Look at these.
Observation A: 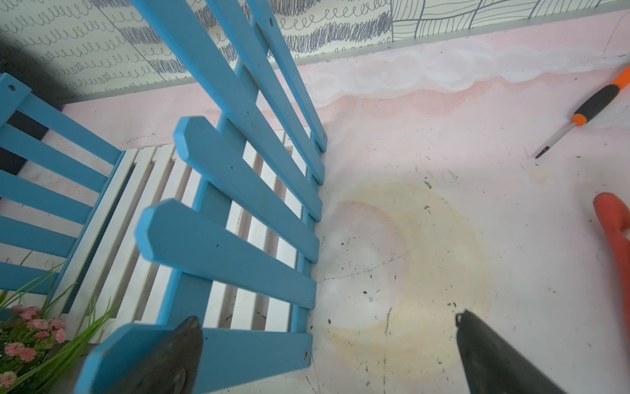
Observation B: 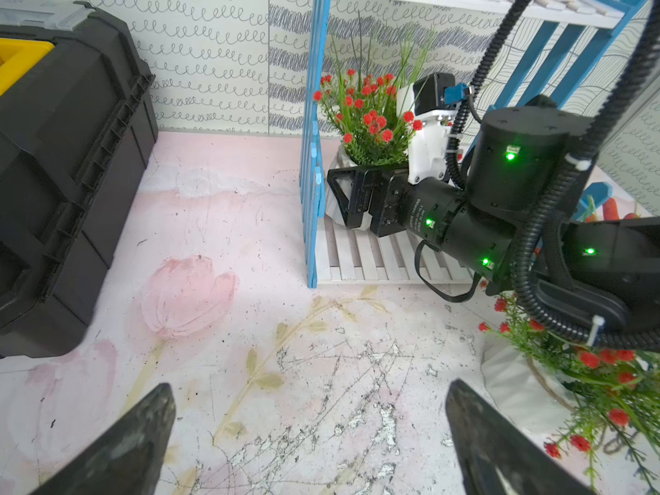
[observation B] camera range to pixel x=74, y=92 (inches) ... 10.4
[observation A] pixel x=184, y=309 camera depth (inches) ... 4.2
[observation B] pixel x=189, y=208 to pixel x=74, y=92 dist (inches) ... 7.0
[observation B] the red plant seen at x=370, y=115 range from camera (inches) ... 10.3
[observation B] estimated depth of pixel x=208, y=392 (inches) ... 10.8
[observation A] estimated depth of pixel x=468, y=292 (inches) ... 7.8
